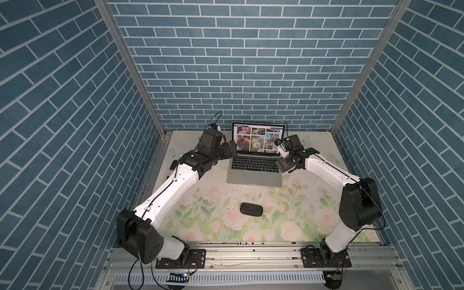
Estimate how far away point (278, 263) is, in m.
0.744
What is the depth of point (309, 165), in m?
0.626
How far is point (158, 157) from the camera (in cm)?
113.4
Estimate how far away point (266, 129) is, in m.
1.014
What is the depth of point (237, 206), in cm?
90.0
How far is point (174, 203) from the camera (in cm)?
48.0
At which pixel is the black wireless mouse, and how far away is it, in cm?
(247, 208), 87.2 cm
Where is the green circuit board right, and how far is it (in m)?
(334, 275), 0.725 m
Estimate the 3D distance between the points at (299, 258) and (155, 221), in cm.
65.2
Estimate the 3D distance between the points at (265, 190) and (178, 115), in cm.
72.5
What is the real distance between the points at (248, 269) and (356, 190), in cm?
53.8
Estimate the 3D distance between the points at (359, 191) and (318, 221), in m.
0.410
